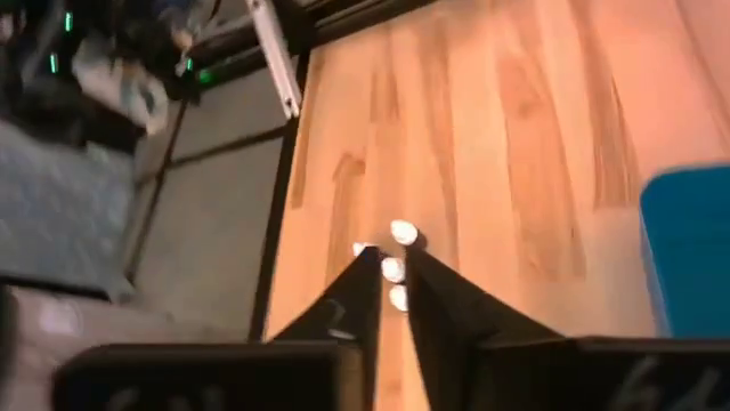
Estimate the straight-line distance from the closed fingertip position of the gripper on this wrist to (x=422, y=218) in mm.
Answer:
219

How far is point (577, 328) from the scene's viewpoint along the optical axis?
23.8cm

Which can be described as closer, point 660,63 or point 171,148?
point 660,63

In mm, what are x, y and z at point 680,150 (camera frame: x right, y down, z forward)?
(218, -37, 251)

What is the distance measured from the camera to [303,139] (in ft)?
1.436

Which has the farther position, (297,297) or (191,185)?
(191,185)

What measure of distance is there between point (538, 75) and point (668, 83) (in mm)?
92

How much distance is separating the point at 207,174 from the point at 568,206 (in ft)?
6.259

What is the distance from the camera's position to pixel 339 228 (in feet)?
1.183

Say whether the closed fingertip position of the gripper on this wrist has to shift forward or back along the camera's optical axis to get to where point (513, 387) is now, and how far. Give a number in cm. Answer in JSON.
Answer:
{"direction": "back", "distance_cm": 6.2}

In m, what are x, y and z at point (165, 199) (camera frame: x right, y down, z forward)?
(-1.058, -0.029, 2.001)

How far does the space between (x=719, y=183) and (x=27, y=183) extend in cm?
227.5

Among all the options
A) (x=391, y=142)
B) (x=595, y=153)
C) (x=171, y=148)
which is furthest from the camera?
(x=171, y=148)

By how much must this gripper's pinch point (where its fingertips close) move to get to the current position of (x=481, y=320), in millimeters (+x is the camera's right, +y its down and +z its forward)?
(10, 2, -44)

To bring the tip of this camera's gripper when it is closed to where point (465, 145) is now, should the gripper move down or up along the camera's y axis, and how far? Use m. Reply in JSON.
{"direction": "up", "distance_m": 0.071}

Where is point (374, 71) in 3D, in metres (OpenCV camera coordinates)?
(0.015, -0.154, 0.429)

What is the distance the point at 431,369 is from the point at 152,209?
2268 millimetres

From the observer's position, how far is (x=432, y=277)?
3.27 inches

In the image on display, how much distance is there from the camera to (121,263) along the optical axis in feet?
6.450

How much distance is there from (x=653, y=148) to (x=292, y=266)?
31.2cm

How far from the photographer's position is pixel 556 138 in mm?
296

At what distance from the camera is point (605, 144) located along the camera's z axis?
27.6 cm

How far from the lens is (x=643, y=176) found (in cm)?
25.5

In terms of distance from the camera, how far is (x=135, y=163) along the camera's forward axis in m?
2.268

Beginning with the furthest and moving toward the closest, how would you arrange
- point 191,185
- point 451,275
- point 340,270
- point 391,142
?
point 191,185
point 391,142
point 340,270
point 451,275

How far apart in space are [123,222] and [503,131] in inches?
88.70

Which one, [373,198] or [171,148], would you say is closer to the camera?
[373,198]
